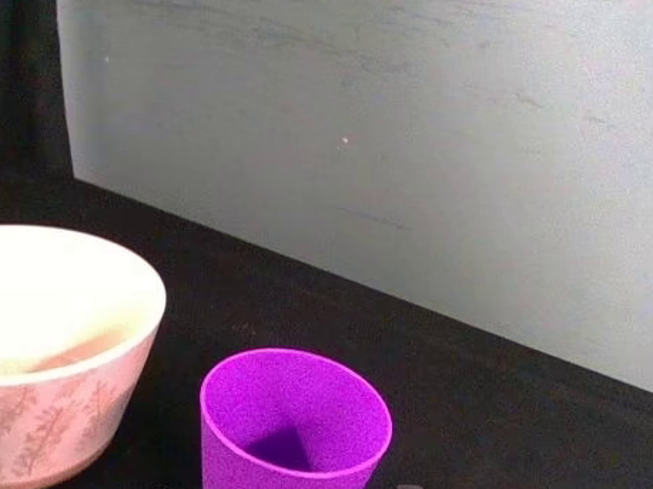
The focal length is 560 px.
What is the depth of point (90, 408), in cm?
21.7
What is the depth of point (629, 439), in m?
0.33
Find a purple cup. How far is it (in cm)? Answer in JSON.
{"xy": [294, 426], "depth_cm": 22.5}
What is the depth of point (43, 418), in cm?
20.3
